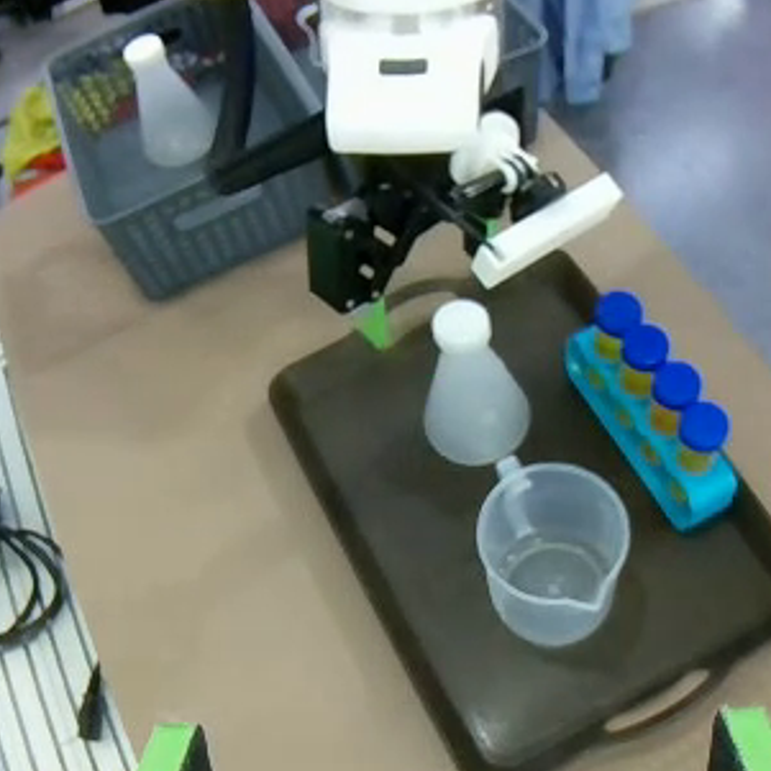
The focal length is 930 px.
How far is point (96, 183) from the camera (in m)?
0.883
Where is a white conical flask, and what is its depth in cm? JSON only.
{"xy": [477, 416], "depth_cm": 68.6}
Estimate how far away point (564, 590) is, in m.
0.675
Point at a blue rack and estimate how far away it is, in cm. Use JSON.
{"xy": [687, 495], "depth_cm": 64.6}
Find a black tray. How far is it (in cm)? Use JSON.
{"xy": [705, 595], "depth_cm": 66.5}
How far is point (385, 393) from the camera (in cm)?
77.4
